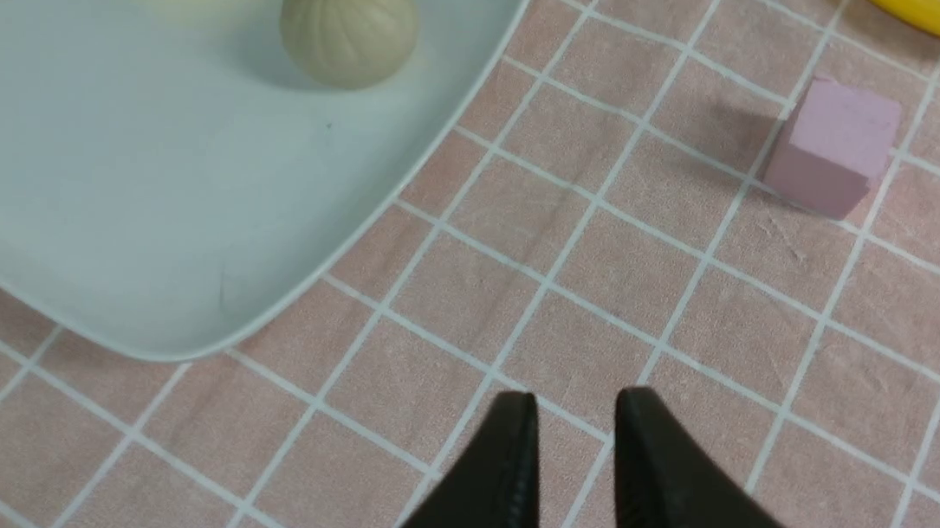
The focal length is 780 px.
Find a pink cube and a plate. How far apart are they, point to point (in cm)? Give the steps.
Pink cube: at (826, 165), depth ≈ 28.5 cm
Plate: at (184, 174), depth ≈ 31.1 cm
Offset across the image ≈ 24.4 cm
Depth offset = 31.1 - 28.5 = 2.6 cm
Total distance = sqrt(offset across the image^2 + depth offset^2) = sqrt(24.4^2 + 2.6^2) = 24.5 cm
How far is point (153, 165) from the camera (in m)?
0.312
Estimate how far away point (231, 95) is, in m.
0.324
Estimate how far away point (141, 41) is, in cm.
33.4
